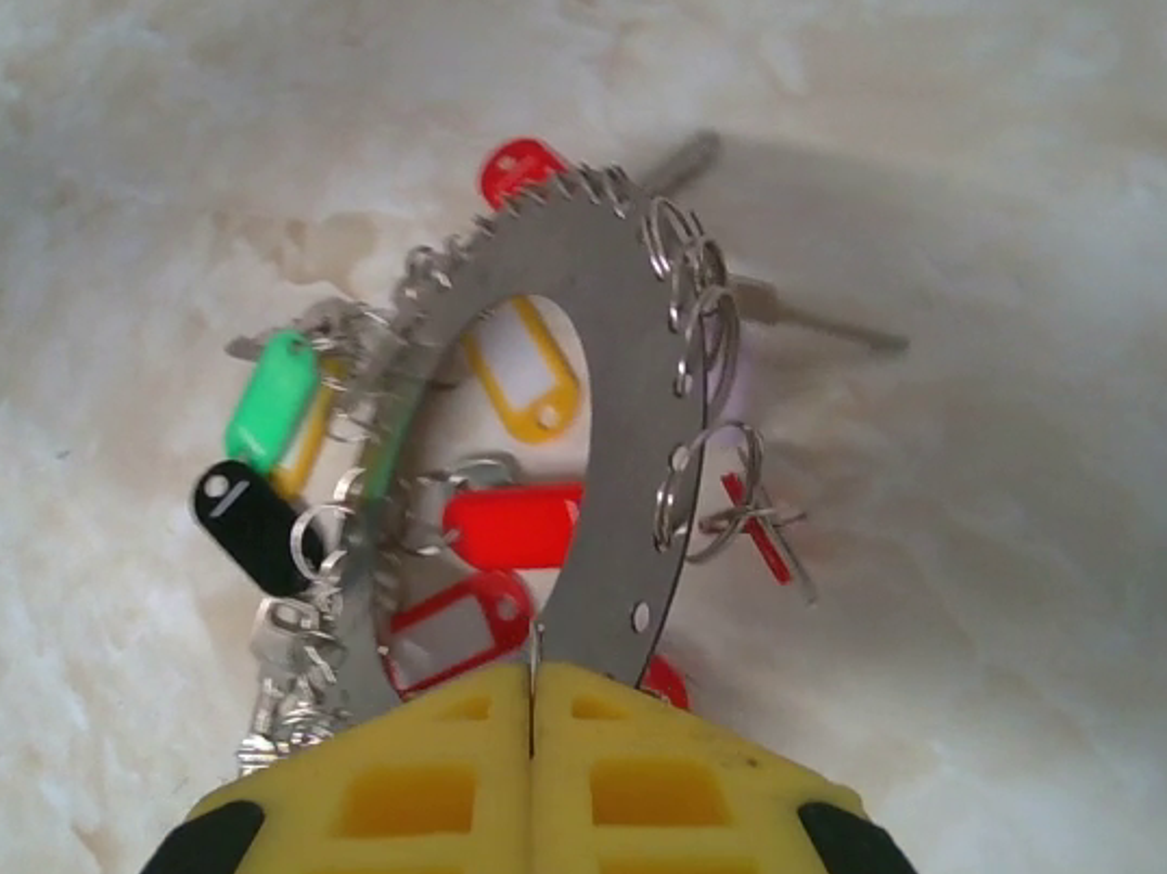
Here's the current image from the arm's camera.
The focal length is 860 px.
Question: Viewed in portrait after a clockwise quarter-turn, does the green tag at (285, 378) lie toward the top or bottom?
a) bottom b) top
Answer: b

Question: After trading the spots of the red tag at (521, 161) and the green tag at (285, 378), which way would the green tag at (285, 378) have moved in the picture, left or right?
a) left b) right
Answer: b

